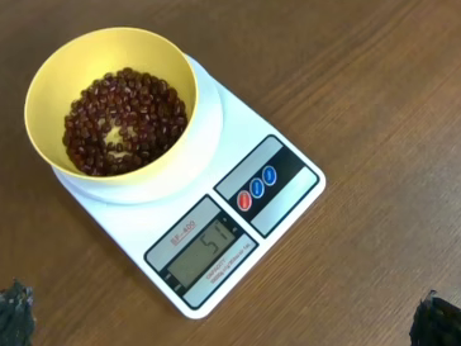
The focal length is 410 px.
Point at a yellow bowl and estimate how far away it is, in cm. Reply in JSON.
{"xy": [114, 48], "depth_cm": 31.4}
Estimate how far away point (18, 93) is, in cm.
38.6
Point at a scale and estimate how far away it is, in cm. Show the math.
Location: (195, 235)
Edges: (123, 249), (261, 118)
Size in the image = √((261 - 123)² + (249 - 118)²) = 190 px
True size ≈ 15.1 cm
Distance = focal length · true size / size in the image = 410 · 15.1 / 190 = 32.6 cm
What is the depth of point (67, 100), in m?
0.32
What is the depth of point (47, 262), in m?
0.32
